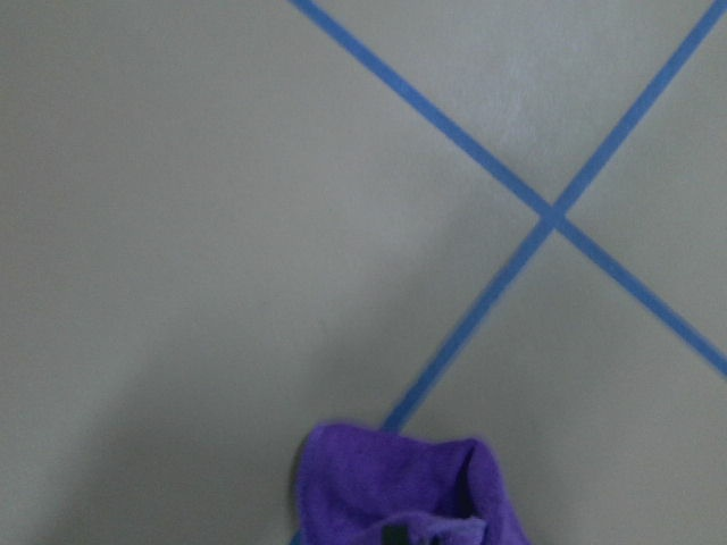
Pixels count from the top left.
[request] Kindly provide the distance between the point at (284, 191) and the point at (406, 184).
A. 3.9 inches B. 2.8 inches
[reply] B
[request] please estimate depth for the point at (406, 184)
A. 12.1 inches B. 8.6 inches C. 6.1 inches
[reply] A
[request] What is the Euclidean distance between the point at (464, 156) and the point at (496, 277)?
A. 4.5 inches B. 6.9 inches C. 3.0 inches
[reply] C
